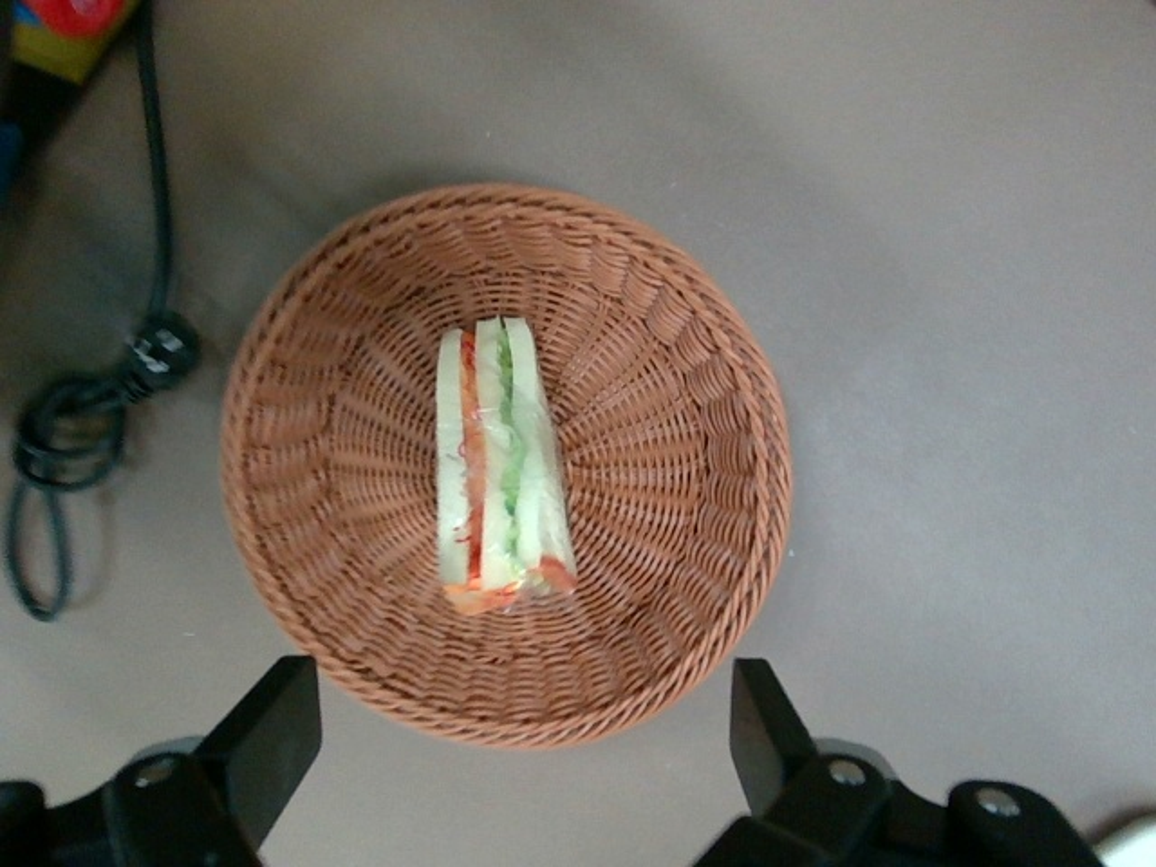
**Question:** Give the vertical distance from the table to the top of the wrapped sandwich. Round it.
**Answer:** 14 centimeters.

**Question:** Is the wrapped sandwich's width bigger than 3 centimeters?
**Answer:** Yes.

